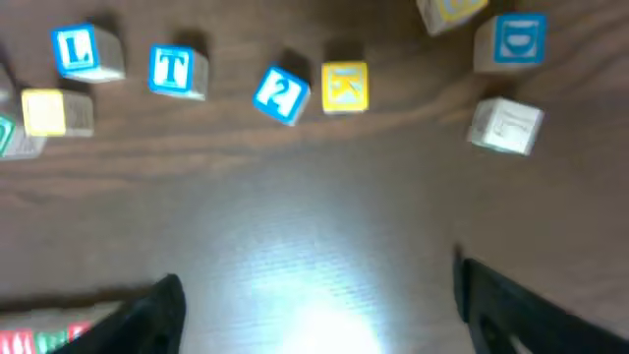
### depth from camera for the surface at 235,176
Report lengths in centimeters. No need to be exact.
It's 26 cm away.

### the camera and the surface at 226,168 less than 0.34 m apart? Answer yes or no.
yes

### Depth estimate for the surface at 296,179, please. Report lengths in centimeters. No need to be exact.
Roughly 26 cm from the viewpoint.

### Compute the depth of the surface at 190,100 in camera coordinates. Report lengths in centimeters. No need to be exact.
25 cm, roughly.

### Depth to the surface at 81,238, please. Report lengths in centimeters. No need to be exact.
I'd say 27 cm.

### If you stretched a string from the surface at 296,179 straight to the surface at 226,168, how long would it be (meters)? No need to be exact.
Close to 0.06 m.

